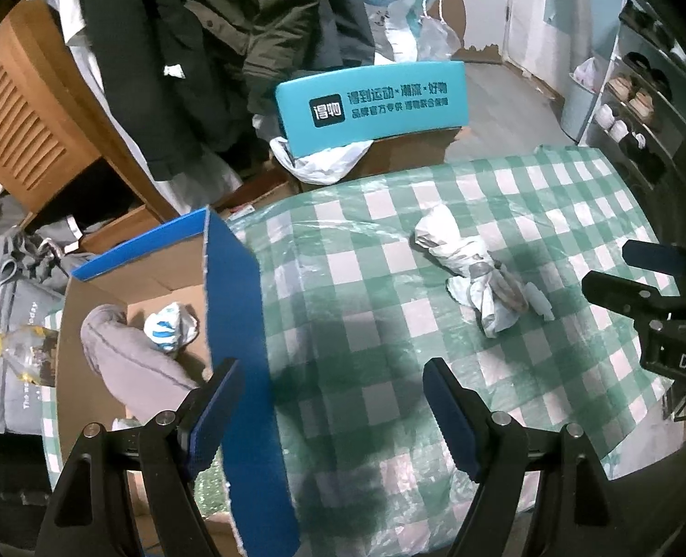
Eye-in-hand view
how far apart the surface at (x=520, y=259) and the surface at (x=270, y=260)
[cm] 29.4 cm
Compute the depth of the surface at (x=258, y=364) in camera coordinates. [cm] 23.5 cm
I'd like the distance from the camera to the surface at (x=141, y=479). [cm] 21.5 cm
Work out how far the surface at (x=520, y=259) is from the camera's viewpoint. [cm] 29.0 cm
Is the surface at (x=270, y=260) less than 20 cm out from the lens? No
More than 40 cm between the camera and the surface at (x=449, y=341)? No
